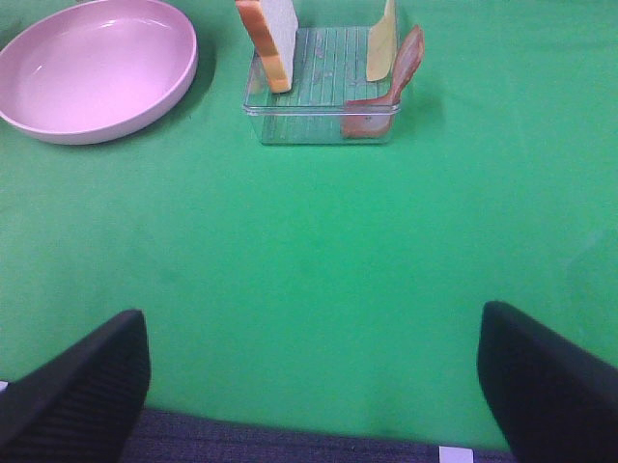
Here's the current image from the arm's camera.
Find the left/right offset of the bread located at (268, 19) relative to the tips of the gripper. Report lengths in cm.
2.7 centimetres left, more or less.
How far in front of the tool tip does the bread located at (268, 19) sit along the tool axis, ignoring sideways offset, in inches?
Still 13.8 inches.
